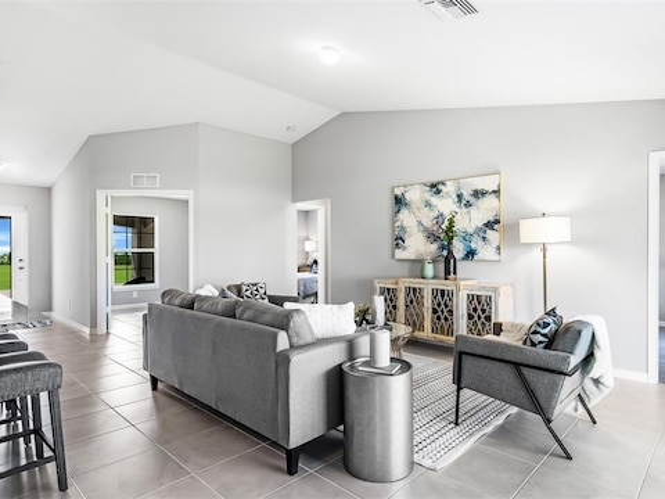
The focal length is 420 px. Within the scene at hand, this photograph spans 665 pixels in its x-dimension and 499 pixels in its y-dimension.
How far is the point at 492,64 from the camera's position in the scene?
337 centimetres

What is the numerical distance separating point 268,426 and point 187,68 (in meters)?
3.68

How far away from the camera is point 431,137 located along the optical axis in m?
5.12

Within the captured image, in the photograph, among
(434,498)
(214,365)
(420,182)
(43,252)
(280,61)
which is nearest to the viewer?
(434,498)

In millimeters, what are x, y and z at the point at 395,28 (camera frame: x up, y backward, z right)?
(1593, -3020, 460)

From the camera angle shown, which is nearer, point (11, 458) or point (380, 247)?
point (11, 458)

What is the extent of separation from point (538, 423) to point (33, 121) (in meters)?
6.18

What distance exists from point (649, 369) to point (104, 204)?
683 centimetres

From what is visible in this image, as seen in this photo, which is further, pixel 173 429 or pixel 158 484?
pixel 173 429

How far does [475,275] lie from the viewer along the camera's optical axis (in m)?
4.76

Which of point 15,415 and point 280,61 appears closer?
point 15,415

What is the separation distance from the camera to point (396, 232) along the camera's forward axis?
547 centimetres

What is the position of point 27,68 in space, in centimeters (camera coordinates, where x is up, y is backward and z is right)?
(168, -408, -283)

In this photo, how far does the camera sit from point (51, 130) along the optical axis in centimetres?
566

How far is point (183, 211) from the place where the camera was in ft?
29.3

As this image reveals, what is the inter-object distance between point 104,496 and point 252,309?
1.22 m

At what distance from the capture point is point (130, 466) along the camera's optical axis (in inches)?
98.4

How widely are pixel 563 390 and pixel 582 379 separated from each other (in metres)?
0.32

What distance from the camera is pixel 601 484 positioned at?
216 cm

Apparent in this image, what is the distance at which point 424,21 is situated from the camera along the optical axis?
2.85m

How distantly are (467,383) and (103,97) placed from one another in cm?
489

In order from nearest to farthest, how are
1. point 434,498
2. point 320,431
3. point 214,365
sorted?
point 434,498 < point 320,431 < point 214,365

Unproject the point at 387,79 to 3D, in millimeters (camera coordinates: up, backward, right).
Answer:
(1694, -4187, 554)
